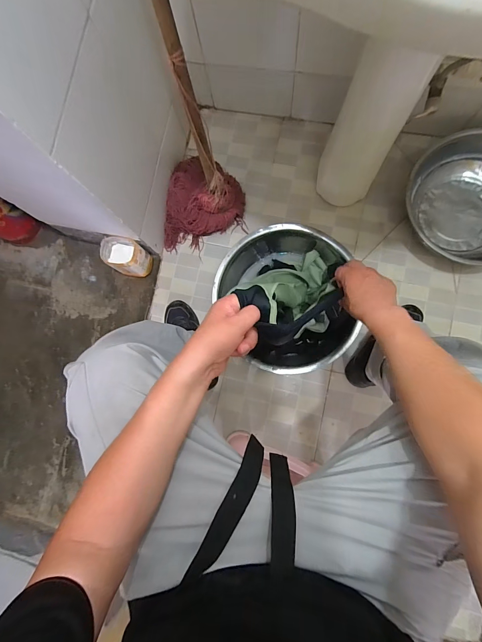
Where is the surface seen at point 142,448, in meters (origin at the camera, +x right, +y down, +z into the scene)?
(-0.111, 0.144, 0.339)

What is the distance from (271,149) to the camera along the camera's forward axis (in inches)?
37.31

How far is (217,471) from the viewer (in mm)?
392

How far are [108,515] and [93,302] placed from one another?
2.468ft

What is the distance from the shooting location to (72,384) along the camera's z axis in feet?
1.265

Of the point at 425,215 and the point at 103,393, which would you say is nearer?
the point at 103,393

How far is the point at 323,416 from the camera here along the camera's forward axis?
2.797 ft

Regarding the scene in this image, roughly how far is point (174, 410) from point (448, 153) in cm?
97.9

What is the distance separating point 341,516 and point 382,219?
0.811 m

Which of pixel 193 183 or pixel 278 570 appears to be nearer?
pixel 278 570

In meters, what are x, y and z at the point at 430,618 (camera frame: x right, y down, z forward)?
(0.220, 0.346, 0.348)

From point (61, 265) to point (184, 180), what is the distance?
0.479 metres

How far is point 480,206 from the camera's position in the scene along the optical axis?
0.868 metres

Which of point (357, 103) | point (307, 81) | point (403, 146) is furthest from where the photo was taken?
point (403, 146)

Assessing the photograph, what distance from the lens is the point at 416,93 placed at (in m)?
0.549

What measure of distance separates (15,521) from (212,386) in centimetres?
67.7

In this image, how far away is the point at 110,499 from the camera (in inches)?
12.53

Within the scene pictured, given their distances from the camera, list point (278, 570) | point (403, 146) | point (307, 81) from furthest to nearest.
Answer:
point (403, 146) → point (307, 81) → point (278, 570)

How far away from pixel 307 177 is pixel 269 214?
0.154 metres

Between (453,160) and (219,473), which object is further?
(453,160)

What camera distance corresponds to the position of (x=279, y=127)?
943 millimetres

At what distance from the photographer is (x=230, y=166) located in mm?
964

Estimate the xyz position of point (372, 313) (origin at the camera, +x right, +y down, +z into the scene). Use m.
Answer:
(0.195, -0.010, 0.444)
